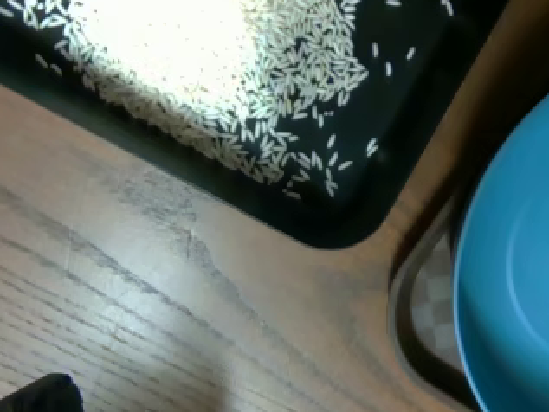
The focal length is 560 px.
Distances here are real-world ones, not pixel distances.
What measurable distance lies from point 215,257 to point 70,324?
73mm

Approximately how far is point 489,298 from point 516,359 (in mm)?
36

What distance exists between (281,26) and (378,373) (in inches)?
6.72

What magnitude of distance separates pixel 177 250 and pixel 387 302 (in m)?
0.102

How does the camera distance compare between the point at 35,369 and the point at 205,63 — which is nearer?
the point at 205,63

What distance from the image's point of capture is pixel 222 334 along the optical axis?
27.2 cm

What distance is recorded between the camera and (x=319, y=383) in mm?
275

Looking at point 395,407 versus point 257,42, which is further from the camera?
point 395,407

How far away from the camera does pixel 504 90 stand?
0.253 metres

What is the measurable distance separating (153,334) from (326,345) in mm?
82

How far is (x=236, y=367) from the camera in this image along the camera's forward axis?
274 mm

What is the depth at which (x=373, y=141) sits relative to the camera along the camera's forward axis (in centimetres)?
25.5

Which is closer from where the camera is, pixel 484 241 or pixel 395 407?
pixel 484 241

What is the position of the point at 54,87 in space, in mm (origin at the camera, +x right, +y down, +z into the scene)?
(-92, -50, 250)

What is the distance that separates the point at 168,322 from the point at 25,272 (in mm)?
67

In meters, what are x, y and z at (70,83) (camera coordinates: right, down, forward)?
(-0.086, -0.052, 0.253)

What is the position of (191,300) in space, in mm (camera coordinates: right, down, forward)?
(-38, 44, 269)

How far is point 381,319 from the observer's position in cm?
27.0

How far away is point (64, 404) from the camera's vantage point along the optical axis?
96 mm

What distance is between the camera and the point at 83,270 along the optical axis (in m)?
0.268

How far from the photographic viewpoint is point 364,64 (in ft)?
0.823
